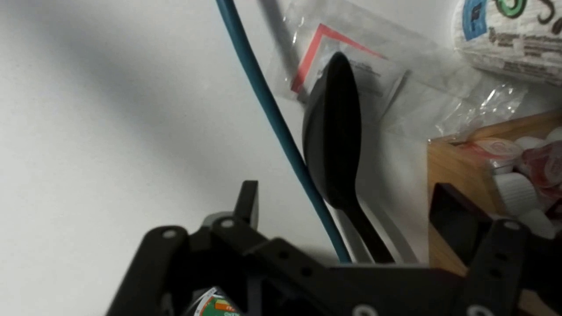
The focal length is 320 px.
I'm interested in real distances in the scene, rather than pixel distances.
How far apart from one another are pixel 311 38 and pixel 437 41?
87 millimetres

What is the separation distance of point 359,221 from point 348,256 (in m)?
0.04

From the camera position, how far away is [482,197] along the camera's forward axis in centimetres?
20.4

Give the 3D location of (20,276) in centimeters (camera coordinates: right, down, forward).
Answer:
(-17.9, 8.0, 22.0)

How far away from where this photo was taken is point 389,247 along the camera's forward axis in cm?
26.7

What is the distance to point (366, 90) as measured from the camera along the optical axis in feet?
0.67

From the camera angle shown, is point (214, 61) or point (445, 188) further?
point (214, 61)

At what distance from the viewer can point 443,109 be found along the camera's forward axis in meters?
0.23

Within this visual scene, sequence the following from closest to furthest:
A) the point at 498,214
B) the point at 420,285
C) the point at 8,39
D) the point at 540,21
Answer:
the point at 420,285 < the point at 540,21 < the point at 8,39 < the point at 498,214

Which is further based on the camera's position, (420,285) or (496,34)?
(496,34)

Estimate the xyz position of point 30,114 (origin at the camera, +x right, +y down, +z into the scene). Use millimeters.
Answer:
(-146, -26, 187)

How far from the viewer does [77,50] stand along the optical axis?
0.590ft

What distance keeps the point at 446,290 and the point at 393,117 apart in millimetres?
155

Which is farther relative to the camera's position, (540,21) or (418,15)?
(418,15)

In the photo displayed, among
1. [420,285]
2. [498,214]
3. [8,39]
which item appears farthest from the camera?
[498,214]

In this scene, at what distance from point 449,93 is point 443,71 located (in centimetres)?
1.7

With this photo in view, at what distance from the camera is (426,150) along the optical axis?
0.794ft

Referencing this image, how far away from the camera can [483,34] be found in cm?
18.4

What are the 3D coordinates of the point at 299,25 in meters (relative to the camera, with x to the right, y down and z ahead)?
(0.010, -0.080, 0.192)

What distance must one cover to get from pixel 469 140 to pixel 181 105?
20.1 cm

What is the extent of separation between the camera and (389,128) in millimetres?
229

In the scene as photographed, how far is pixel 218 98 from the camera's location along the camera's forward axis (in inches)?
7.96

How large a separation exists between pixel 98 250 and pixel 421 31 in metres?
0.26
